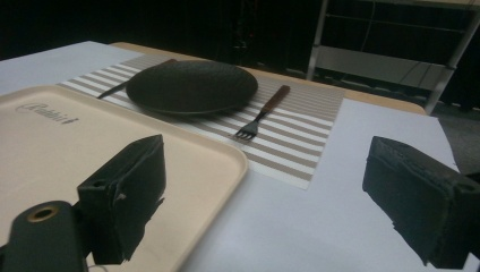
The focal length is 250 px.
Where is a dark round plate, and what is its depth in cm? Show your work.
Position in the image: (189, 87)
Edge pixels: (127, 87), (257, 87)
Size in pixels = 257 - 127 = 130 px
Physical size ~ 20.1 cm
Distance = focal length * physical size / size in pixels = 250 * 20.1 / 130 = 38.7 cm
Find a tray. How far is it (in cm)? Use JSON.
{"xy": [66, 130], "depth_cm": 30.8}
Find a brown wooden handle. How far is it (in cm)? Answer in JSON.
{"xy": [284, 90], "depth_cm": 42.5}
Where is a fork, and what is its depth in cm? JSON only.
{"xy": [247, 133], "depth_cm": 32.4}
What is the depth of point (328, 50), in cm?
163.3
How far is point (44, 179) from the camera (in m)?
0.241
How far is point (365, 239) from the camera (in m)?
0.205
